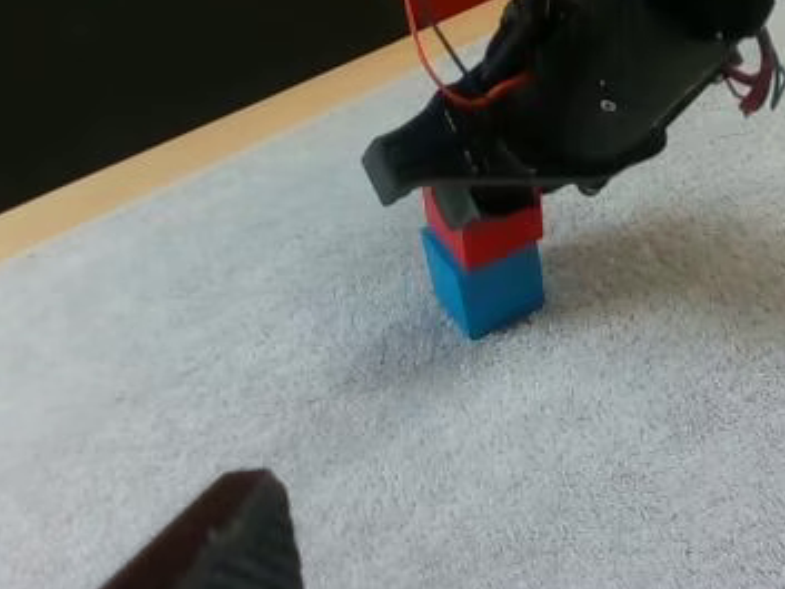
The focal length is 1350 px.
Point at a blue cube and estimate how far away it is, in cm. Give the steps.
Position in the image: (485, 298)
Edges: (433, 286), (538, 265)
Span in the image = sqrt((538 - 433)^2 + (286 - 265)^2) = 107 px
Physical span ≈ 5.1 cm
Distance = focal length * physical span / span in the image = 1350 * 5.1 / 107 = 64.3 cm
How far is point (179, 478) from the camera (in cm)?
57.4
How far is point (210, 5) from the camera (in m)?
1.09
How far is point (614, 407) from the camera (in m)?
0.57
